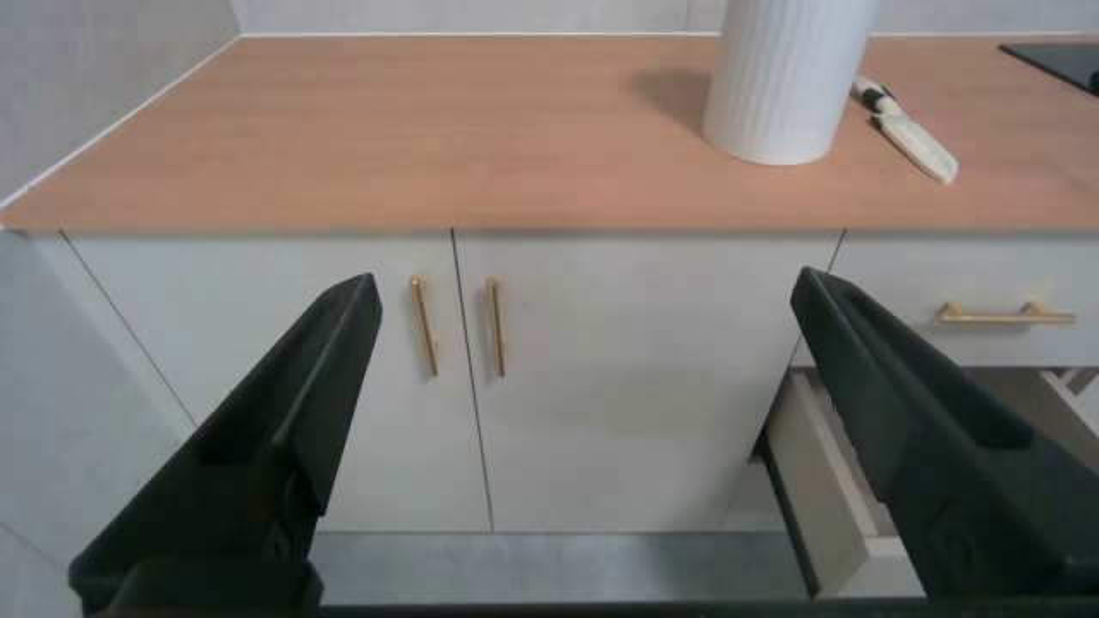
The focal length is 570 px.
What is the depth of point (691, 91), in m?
0.770
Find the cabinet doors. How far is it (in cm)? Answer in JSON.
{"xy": [455, 361], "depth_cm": 68.7}
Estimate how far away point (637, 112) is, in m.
0.713
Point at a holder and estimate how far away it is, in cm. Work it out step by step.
Pixel: (782, 78)
Edges: (718, 62), (849, 88)
Apparent size = sqrt((849 - 718)^2 + (88 - 62)^2) = 134 px
Real size ≈ 13.4 cm
Distance from the camera = focal length * real size / apparent size = 570 * 13.4 / 134 = 57.0 cm
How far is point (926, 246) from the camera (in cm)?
58.7
